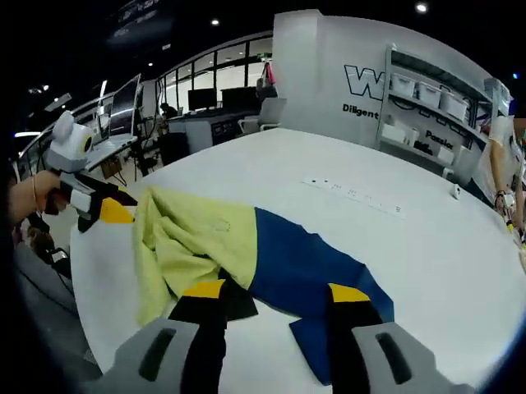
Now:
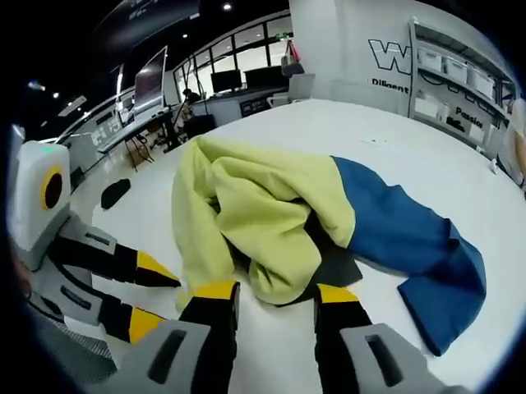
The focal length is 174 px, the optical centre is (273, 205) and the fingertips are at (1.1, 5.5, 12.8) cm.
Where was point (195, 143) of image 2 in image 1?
[148, 192]
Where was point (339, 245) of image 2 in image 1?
[242, 287]
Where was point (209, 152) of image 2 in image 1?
[158, 203]
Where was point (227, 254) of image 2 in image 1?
[165, 288]
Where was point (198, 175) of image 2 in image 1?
[148, 226]
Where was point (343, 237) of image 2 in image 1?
[244, 282]
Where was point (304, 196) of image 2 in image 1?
[210, 254]
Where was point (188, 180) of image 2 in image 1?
[140, 232]
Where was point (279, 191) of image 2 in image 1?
[194, 249]
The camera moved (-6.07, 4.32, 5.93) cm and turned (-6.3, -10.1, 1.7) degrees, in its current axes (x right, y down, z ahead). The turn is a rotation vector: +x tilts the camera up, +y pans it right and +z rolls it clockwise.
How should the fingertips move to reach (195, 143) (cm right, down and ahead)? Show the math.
Same point in image 1: (148, 192)
Lens distortion: too large to triangulate
Estimated depth ≈ 21.5 cm
Right of the camera ≈ -11.0 cm
Down from the camera ≈ -8.7 cm
From the fingertips = (right, down, depth) - fingertips = (-11.0, -8.7, 21.5) - (1.1, 5.5, 12.8) = (-12.1, -14.2, 8.7) cm
Would the fingertips close on that exact spot? no
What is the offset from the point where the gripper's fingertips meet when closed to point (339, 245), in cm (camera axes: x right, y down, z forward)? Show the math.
Same point in image 1: (242, 287)
Lens distortion: too large to triangulate
Estimated depth ≈ 14.9 cm
Right of the camera ≈ 6.1 cm
Down from the camera ≈ 3.7 cm
From the fingertips = (right, down, depth) - fingertips = (6.1, 3.7, 14.9) - (1.1, 5.5, 12.8) = (5.0, -1.8, 2.1) cm
Would the fingertips close on that exact spot? no
